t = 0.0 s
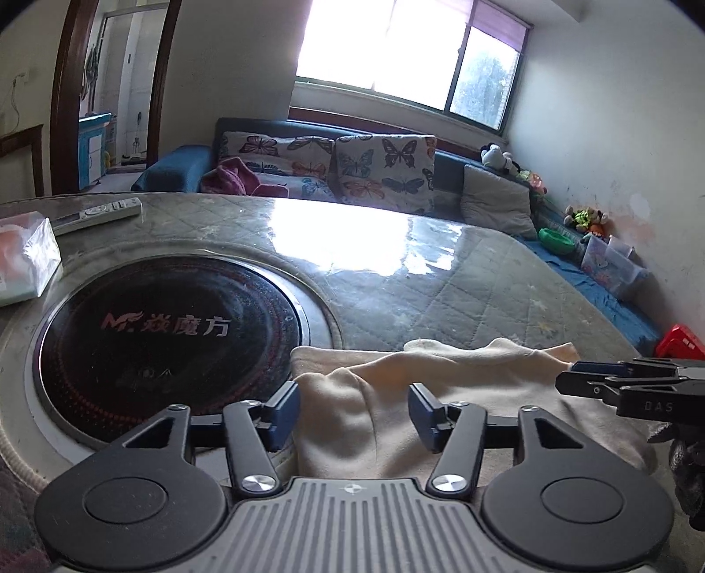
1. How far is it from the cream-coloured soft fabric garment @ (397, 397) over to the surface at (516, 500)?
around 15 cm
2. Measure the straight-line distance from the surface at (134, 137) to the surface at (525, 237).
around 412 cm
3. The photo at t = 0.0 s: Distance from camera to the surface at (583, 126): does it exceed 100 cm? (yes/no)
yes
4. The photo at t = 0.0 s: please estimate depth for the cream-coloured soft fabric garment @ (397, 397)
around 19 cm
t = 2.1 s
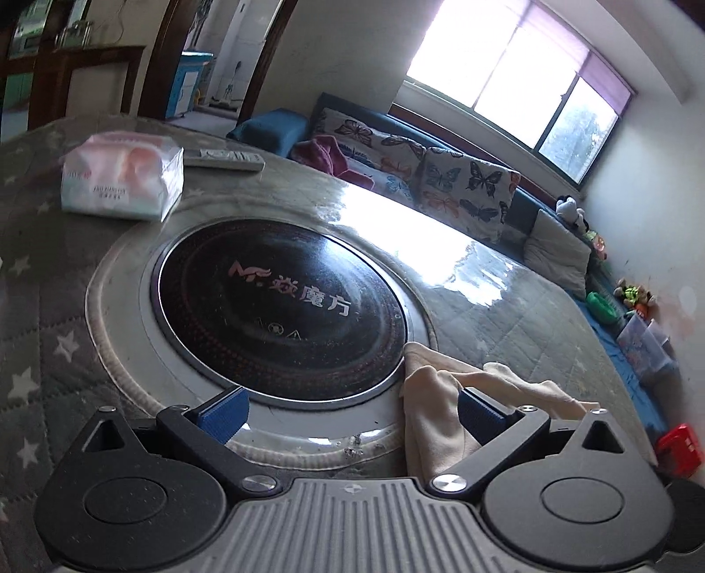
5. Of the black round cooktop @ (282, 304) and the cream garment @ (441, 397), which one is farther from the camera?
the black round cooktop
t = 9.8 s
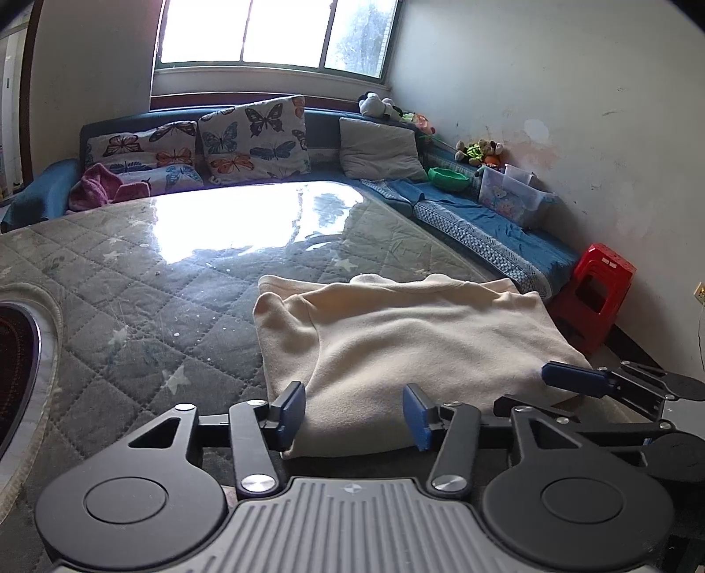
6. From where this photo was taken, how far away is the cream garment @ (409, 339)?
around 24 cm
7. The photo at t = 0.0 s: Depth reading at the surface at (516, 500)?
around 5 cm
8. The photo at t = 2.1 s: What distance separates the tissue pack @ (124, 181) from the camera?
around 22 cm
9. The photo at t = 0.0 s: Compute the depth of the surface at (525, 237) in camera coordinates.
around 191 cm
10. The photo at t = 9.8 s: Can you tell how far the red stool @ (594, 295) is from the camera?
around 137 cm
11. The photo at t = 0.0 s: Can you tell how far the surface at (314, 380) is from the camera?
around 18 cm
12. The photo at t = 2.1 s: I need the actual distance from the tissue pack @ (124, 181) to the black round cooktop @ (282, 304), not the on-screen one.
around 18 cm
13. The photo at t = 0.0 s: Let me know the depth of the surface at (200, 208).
around 42 cm
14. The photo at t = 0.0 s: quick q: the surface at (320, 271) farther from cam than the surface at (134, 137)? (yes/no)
no
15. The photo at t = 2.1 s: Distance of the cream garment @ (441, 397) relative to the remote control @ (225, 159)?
around 40 cm
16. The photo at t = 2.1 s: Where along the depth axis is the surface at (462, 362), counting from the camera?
around 28 cm
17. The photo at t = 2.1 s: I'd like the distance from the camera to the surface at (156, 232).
around 25 cm
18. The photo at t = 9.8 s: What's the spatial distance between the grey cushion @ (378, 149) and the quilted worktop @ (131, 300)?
around 201 cm
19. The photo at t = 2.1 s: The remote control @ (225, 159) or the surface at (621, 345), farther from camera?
the surface at (621, 345)
